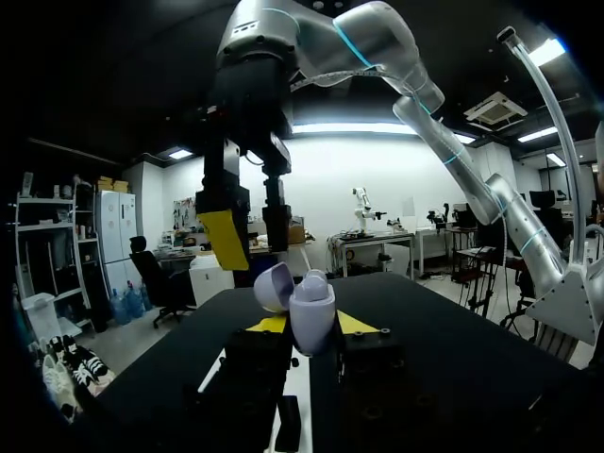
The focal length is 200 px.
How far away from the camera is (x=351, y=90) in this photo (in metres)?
2.618

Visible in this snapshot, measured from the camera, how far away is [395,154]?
3167mm

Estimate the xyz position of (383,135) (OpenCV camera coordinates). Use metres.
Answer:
(1.244, -1.881, 3.169)

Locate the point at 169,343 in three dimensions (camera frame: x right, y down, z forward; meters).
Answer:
(-0.317, 0.230, 0.298)

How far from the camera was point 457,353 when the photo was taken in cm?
21.4

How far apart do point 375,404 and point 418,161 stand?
3940 mm

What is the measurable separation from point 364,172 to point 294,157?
1.193 metres

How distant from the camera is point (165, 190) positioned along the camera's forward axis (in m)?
3.102

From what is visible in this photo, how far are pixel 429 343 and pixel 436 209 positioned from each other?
3.610m

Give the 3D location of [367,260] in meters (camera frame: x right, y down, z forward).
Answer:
(0.854, 0.368, 3.210)

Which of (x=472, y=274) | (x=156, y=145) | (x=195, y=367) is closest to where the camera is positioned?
(x=195, y=367)

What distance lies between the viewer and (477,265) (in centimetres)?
86.0

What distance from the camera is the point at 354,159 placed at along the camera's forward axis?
3.146 meters

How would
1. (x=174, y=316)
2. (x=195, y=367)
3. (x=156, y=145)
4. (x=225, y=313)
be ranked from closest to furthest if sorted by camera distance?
(x=195, y=367), (x=225, y=313), (x=174, y=316), (x=156, y=145)

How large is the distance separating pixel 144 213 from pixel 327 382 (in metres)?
3.867

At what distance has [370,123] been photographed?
256.3 centimetres

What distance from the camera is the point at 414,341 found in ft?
0.934

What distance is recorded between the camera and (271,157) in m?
0.164

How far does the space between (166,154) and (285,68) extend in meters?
4.144

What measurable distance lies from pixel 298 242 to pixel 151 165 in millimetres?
3346

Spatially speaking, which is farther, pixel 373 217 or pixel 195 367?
pixel 373 217

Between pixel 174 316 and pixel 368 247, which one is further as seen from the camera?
pixel 368 247

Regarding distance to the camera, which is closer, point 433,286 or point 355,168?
point 433,286
